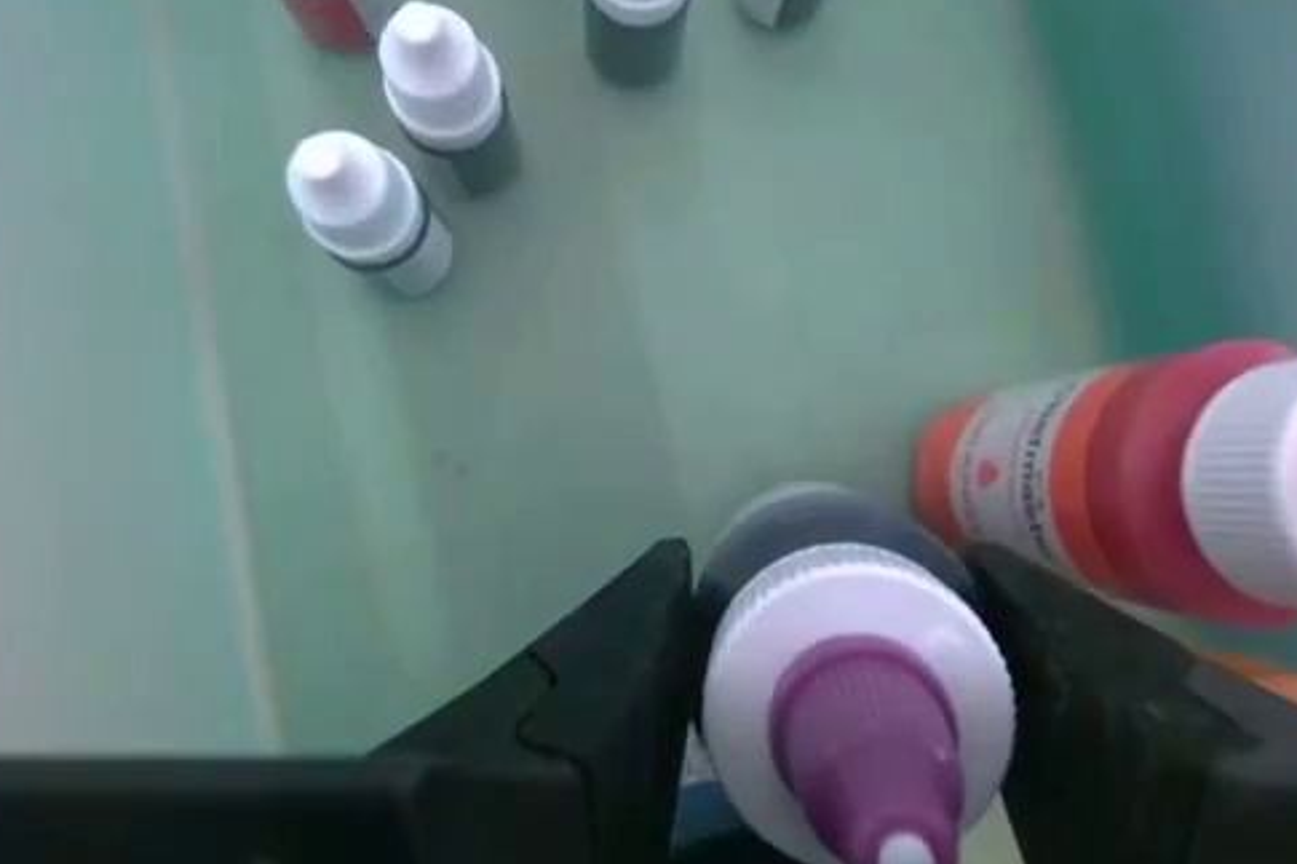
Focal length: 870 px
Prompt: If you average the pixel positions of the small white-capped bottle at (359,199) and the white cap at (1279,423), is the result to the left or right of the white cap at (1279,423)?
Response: left

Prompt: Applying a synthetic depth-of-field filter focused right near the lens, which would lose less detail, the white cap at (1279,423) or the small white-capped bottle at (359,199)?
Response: the white cap

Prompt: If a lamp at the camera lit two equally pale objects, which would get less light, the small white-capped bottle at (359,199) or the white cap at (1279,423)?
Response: the small white-capped bottle

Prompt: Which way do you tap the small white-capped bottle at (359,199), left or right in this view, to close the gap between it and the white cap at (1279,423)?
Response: right

